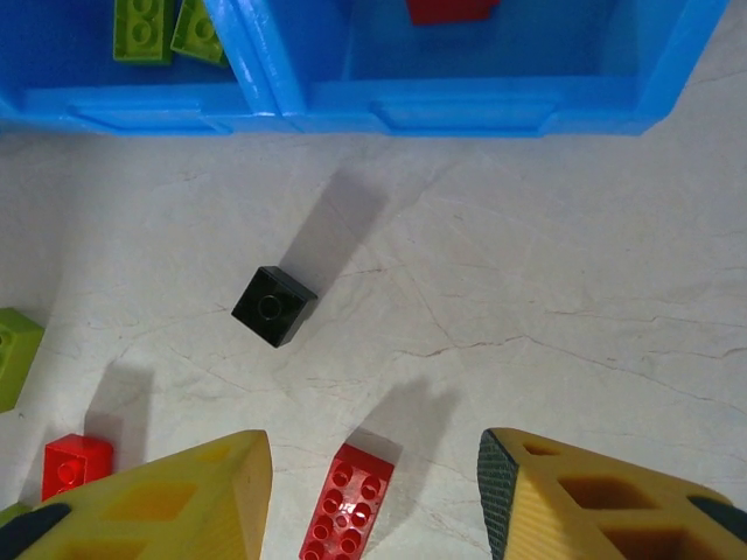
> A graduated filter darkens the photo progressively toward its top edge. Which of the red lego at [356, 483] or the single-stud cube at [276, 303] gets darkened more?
the single-stud cube
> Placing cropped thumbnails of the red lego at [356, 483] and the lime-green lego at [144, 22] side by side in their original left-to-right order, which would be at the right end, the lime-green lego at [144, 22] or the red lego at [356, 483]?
the red lego
